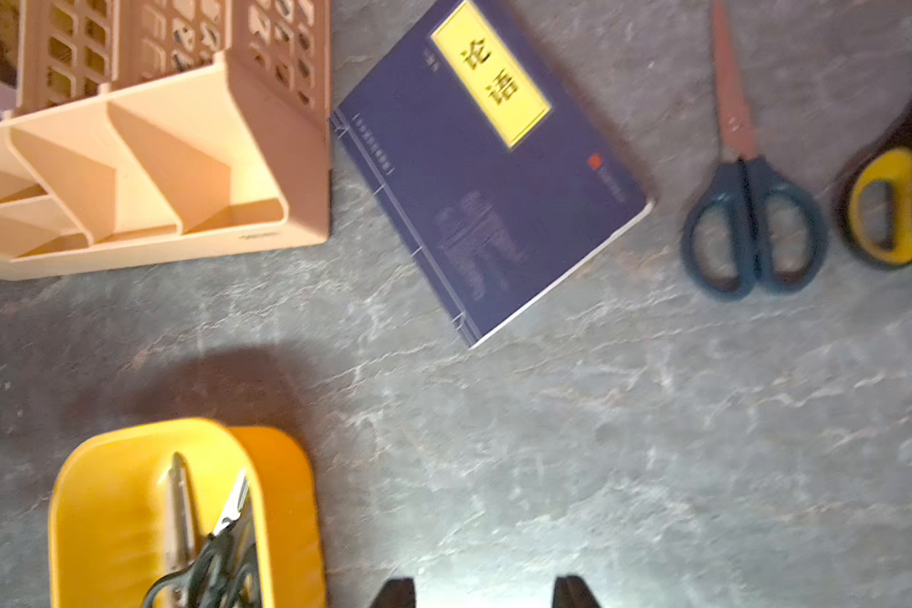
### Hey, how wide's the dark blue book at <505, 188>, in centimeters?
Around 12.8cm across.

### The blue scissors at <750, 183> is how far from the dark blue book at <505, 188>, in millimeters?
My estimate is 133mm.

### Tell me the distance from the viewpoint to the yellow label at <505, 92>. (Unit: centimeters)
I'd say 27.0cm.

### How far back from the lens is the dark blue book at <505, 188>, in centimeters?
That's 26.9cm.

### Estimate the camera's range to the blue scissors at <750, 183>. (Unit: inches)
It's about 9.2in away.

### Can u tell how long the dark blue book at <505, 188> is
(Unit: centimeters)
18.5cm or so.

